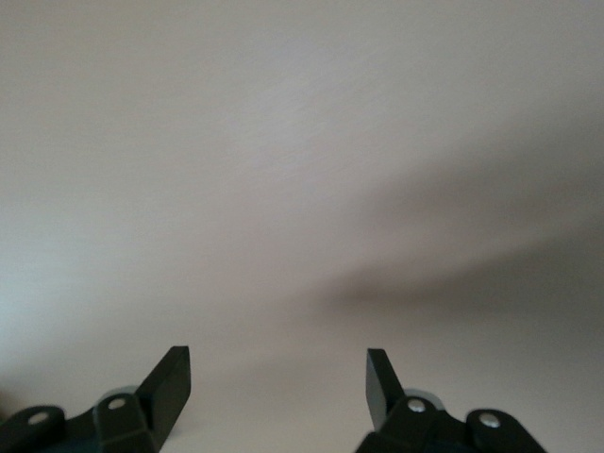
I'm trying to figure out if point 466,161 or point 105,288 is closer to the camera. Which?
Point 466,161

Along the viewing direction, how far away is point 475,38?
19.1 centimeters

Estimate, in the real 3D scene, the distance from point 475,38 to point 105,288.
31.4 centimeters

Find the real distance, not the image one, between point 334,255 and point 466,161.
9.6 centimeters

